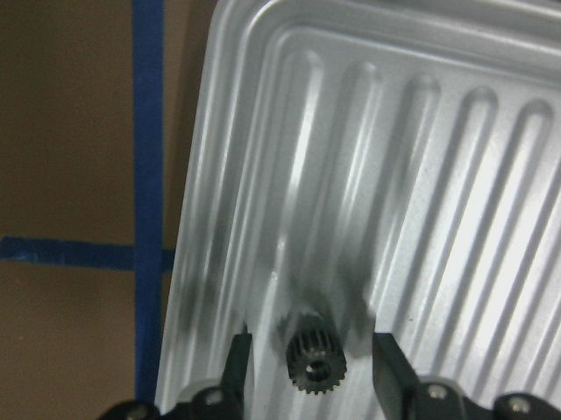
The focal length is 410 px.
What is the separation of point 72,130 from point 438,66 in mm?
122

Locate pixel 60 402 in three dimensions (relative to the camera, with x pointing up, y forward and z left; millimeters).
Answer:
(-78, 163, 89)

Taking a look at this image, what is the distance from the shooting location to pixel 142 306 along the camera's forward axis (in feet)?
0.502

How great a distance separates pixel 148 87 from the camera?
13.3 centimetres

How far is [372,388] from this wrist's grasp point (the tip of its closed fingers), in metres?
0.028

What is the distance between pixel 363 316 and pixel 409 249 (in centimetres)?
3.1

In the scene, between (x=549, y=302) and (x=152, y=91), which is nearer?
(x=152, y=91)

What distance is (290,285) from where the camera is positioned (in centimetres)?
15.0

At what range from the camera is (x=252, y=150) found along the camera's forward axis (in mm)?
137

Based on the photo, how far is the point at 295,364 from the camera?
144mm

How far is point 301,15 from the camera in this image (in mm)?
127

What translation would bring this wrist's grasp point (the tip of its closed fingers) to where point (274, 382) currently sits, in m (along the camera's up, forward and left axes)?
(-0.010, 0.000, 0.015)

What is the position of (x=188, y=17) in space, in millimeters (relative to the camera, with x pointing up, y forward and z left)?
(60, 128, 30)

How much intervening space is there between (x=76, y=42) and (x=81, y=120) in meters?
0.024

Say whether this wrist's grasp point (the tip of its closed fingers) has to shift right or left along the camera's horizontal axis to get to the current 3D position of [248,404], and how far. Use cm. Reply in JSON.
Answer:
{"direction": "left", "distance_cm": 2.3}

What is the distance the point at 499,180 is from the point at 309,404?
11.1cm

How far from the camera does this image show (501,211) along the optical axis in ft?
0.473

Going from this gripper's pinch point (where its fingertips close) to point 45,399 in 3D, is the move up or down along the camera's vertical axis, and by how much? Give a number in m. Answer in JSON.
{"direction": "down", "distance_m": 0.019}

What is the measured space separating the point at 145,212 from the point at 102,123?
33mm

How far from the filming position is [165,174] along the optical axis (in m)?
0.140

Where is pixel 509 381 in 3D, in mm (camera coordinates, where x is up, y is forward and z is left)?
(-69, 162, -91)

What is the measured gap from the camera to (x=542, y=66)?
132 mm

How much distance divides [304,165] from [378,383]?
85 mm

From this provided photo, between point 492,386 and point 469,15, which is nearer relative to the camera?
point 469,15
